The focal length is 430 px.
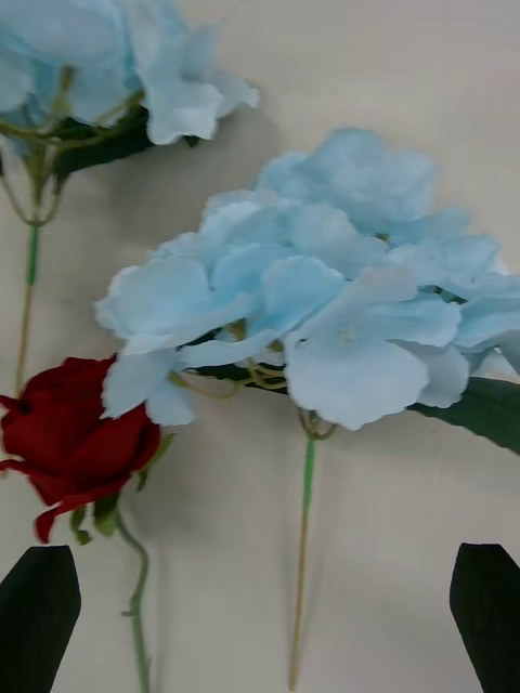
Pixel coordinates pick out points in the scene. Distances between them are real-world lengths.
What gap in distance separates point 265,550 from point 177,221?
187mm

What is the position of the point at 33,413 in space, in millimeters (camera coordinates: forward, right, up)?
(178, -93, -27)

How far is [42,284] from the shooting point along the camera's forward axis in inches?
9.75

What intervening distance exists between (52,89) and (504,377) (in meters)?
0.219

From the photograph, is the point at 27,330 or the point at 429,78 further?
the point at 27,330

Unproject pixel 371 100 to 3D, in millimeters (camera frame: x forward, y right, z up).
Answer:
(193, 53, 114)

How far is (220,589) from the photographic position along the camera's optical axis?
0.248 meters

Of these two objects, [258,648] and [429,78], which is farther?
[258,648]

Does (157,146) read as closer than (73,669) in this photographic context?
Yes

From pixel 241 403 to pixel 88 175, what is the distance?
150 millimetres

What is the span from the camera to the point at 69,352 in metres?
0.250

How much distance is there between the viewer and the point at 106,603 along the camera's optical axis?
0.269m

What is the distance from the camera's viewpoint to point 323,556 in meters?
0.230

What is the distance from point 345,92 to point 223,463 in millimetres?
196

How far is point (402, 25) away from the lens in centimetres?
18.6

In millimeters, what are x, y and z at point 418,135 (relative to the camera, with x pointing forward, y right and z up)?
(191, 74, 96)

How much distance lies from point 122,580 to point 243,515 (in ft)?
0.313

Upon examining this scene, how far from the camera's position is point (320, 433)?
0.722 ft

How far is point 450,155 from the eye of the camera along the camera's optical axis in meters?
0.189

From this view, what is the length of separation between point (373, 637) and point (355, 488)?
86 mm

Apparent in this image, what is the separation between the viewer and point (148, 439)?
200 mm
